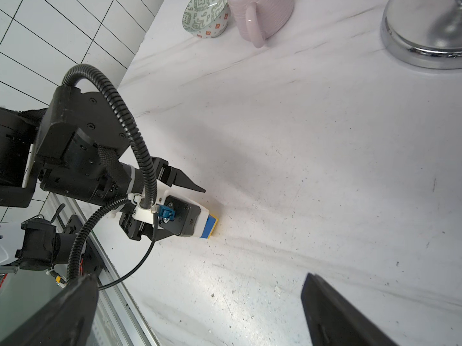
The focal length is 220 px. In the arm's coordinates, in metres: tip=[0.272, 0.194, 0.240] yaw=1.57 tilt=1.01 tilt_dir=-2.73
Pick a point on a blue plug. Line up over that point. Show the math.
Blue plug: at (166, 213)
Spot straight below the gripper: (298, 277)
Error right in the image ≈ -0.088 m
Error up in the image ≈ 0.055 m
Image right, in the arm's axes = (cos(yaw), sin(yaw)) = (cos(1.57), sin(1.57)) = (0.001, 1.000)
Image up, in the arm's axes = (-sin(yaw), cos(yaw)) = (-1.000, 0.001)
Move = error right × image right + error up × image up = -0.088 × (0.001, 1.000) + 0.055 × (-1.000, 0.001) = (-0.055, -0.088) m
New position = tip + move = (0.272, 0.194) + (-0.055, -0.088) = (0.217, 0.106) m
Length of the move = √((-0.055)² + (-0.088)²) = 0.104 m
Already lined up (within 0.02 m)? 0.104 ≥ 0.02, so no
